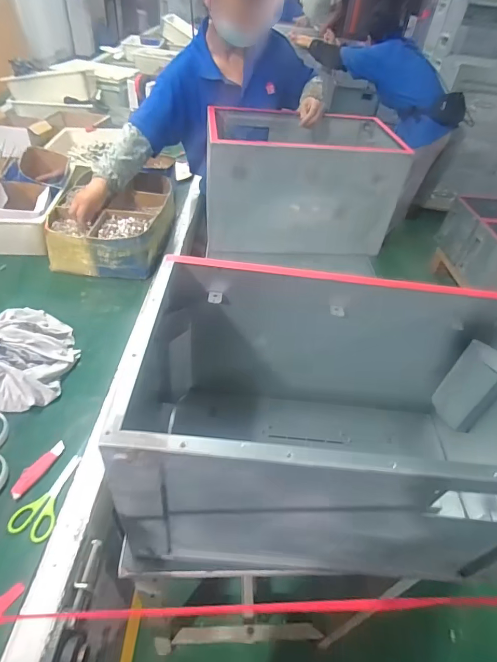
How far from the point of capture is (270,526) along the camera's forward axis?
576mm

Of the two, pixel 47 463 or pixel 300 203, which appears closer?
pixel 47 463

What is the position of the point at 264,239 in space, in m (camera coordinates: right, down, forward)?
(0.044, -0.259, 1.082)

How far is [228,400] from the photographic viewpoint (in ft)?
2.50

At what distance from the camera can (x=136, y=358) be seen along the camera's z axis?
409 millimetres

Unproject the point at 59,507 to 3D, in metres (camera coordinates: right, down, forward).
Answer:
(-0.285, 0.267, 0.581)

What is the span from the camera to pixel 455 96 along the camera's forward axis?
1.95 meters

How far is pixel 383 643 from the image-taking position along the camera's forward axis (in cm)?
112.4

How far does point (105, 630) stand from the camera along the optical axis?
65.6 cm

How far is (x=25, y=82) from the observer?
5.435 feet

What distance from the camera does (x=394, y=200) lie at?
3.482 ft

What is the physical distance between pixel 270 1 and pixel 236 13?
121 mm

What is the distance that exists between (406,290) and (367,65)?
6.751 ft

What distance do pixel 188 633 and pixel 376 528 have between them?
29.48 inches

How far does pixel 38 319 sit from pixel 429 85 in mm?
2222

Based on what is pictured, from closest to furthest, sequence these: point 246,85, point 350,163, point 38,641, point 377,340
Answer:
1. point 38,641
2. point 377,340
3. point 350,163
4. point 246,85

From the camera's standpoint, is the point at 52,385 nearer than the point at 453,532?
No

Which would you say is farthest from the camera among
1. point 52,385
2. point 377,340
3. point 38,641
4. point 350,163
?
point 350,163

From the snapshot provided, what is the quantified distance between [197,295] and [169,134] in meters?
0.86

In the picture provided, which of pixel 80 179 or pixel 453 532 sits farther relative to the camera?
pixel 80 179

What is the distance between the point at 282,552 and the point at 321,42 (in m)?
2.74

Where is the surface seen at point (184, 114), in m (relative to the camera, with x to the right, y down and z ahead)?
(-0.194, -0.661, 1.176)

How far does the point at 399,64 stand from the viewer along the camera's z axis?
2083 mm
